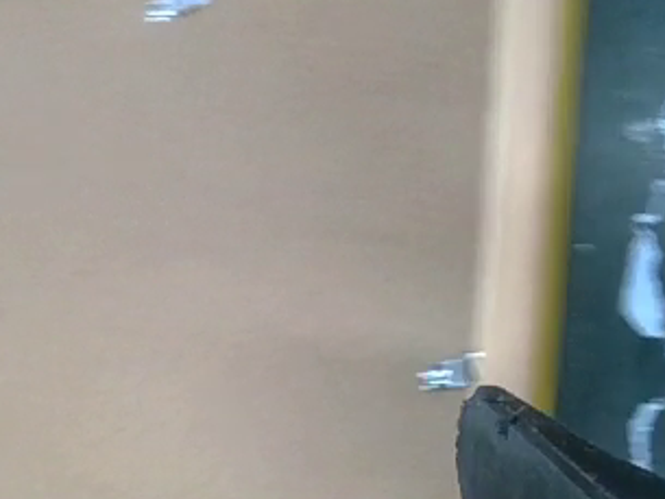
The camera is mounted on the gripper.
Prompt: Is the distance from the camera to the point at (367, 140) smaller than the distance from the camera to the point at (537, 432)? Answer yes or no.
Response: no

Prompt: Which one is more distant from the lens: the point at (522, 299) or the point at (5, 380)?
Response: point at (5, 380)

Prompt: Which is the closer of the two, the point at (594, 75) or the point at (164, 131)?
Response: point at (594, 75)

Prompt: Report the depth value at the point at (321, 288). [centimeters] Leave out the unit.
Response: 28.8

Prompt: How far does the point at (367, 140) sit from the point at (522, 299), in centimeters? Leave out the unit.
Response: 6.4

